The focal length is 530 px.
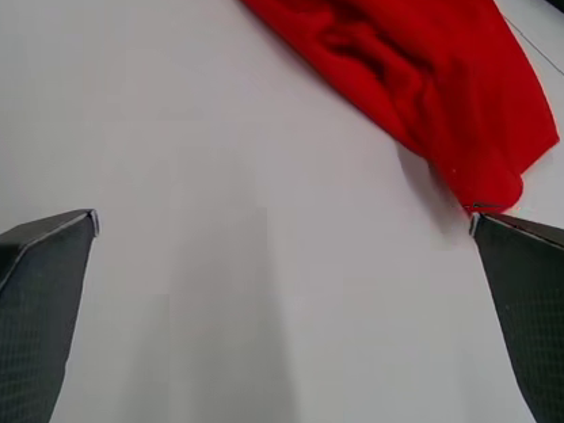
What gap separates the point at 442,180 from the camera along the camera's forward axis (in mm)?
223

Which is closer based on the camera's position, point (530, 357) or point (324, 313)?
point (530, 357)

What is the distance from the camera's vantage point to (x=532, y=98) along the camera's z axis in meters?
0.252

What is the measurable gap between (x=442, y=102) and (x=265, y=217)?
10.4 centimetres

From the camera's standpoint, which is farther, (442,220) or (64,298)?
(442,220)

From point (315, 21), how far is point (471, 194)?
0.096m

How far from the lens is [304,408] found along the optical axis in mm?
140

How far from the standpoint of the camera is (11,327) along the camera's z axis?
65 millimetres

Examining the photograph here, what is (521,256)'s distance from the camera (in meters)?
0.087

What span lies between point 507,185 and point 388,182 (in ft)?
0.148

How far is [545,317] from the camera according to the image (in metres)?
0.079

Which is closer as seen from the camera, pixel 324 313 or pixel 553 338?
pixel 553 338

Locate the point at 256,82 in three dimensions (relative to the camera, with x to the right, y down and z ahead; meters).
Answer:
(-0.010, -0.051, 0.207)

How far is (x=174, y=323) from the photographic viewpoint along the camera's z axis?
0.138 metres

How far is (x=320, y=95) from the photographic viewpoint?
0.720 feet

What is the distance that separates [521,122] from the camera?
0.239 meters

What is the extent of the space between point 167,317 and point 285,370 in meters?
0.034

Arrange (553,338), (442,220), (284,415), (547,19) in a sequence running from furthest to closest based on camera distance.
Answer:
(547,19) > (442,220) > (284,415) > (553,338)

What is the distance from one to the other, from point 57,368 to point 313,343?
0.270 feet

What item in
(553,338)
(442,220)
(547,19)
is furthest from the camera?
(547,19)

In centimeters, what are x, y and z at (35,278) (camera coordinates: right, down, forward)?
(-3.4, 0.9, 7.2)

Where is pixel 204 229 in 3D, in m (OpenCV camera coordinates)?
(-0.023, 0.005, 0.157)

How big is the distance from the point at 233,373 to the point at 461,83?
0.156 metres
